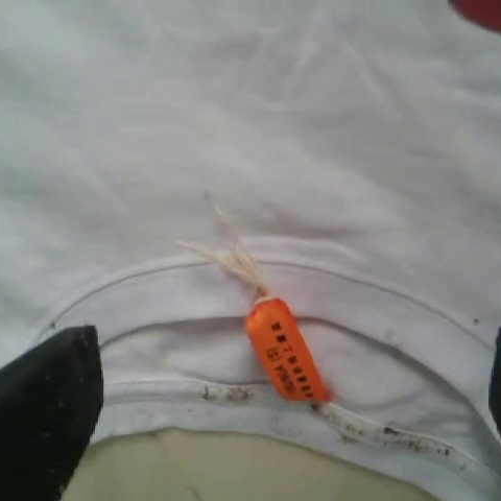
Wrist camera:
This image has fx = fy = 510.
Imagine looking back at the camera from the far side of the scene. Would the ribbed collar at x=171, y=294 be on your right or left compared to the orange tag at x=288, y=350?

Right

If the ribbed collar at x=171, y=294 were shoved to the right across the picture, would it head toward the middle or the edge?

The middle

